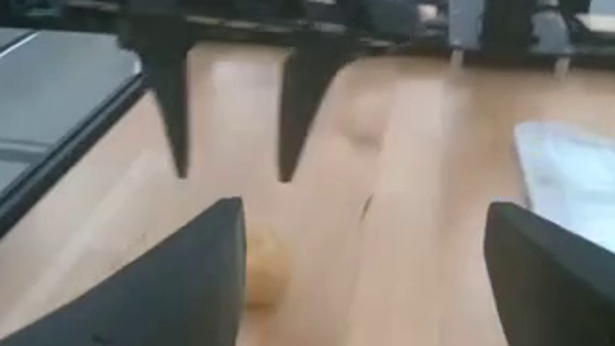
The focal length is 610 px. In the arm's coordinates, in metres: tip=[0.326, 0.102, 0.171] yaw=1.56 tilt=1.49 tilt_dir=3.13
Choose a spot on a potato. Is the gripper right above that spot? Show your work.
Potato: at (266, 266)
Where the gripper would land: below the picture
Error right in the picture ~ -0.032 m
Error up in the picture ~ 0.178 m
Picture right, in the arm's axes = (cos(yaw), sin(yaw)) = (cos(1.56), sin(1.56)) = (0.011, 1.000)
Picture up, in the arm's axes = (-sin(yaw), cos(yaw)) = (-1.000, 0.011)
Move = error right * picture right + error up * picture up = -0.032 * (0.011, 1.000) + 0.178 * (-1.000, 0.011) = (-0.178, -0.030) m
Goal = tip + move = (0.326, 0.102) + (-0.178, -0.030) = (0.148, 0.072) m
Distance to move = sqrt((-0.178)**2 + (-0.030)**2) = 0.181 m
Lined up (within 0.02 m)? 0.181 >= 0.02, so no
